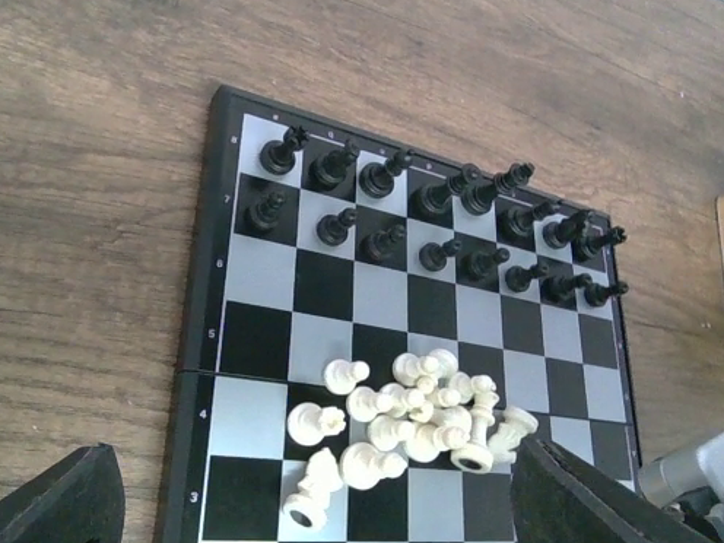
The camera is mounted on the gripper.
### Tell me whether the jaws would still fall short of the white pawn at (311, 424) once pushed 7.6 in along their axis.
no

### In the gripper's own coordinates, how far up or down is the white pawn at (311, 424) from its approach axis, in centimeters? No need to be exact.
down by 9 cm

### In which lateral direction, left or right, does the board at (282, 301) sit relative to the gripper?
left

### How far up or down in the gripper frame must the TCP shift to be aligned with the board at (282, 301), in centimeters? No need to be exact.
down by 5 cm

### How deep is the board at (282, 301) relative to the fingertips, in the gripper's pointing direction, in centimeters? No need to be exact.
about 16 cm

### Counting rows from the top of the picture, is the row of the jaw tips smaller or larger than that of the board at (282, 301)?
larger

